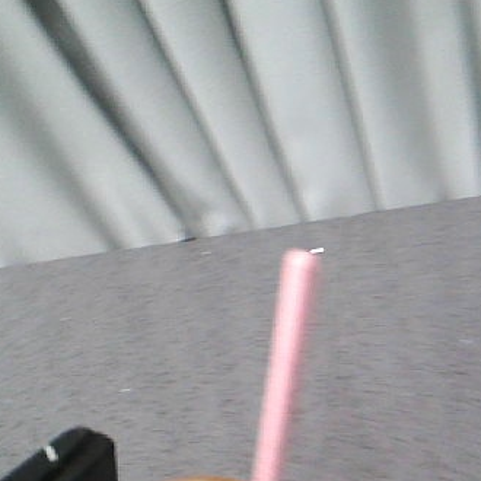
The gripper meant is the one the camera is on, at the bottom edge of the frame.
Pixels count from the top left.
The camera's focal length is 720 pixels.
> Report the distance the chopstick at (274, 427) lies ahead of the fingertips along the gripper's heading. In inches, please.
approximately 4.4 in
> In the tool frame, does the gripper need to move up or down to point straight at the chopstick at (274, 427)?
down
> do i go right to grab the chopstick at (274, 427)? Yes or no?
no
